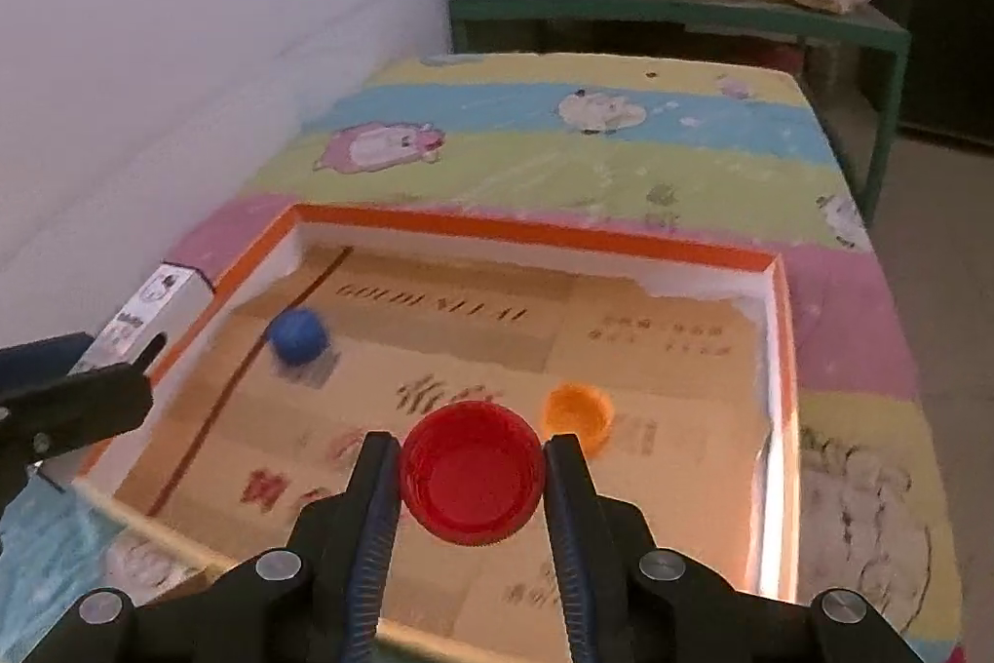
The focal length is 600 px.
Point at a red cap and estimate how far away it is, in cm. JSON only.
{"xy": [474, 469], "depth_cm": 11.9}
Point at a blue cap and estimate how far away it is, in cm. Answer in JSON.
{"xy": [294, 332], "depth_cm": 29.3}
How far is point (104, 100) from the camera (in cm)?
34.9
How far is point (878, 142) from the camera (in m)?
0.895
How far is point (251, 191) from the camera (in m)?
0.476
